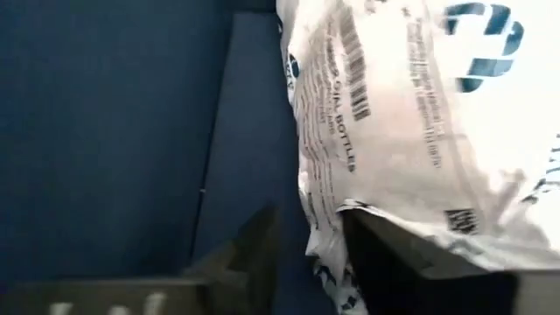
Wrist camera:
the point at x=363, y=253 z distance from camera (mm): 85
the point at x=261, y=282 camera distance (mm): 69
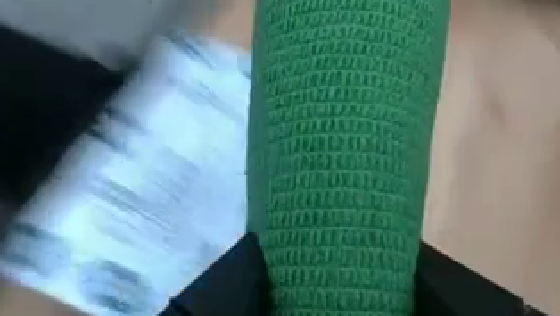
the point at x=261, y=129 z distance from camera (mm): 99
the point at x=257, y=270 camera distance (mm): 86
